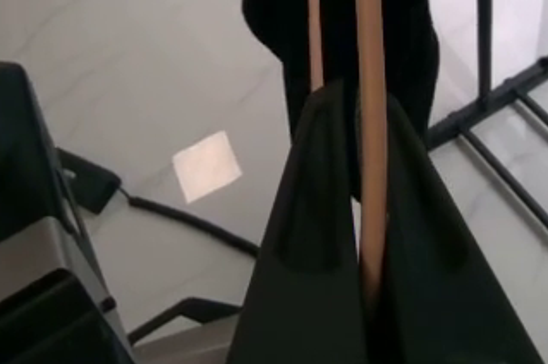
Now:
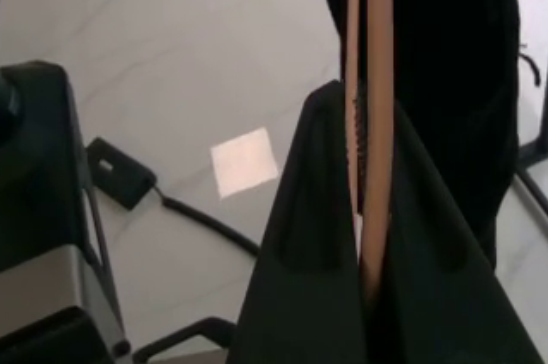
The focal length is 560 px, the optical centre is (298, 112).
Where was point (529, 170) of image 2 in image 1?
[473, 129]
